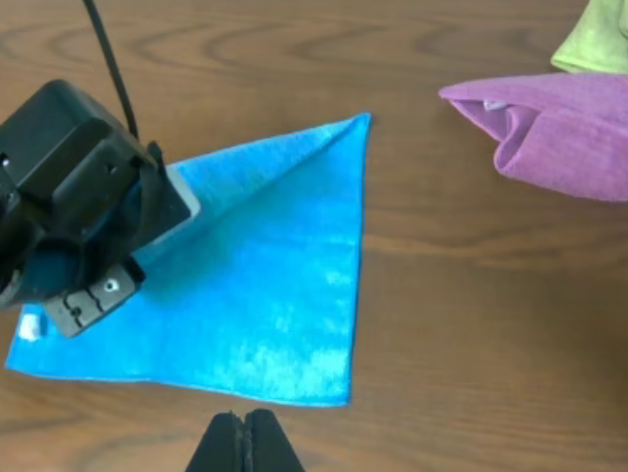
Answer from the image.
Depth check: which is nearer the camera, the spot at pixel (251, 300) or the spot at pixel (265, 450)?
The spot at pixel (265, 450).
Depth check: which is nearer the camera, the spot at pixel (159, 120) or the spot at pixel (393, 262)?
The spot at pixel (393, 262).
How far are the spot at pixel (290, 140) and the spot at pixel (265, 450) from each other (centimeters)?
Roughly 49.2 centimetres.
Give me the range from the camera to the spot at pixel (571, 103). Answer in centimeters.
Roughly 51.8 centimetres.
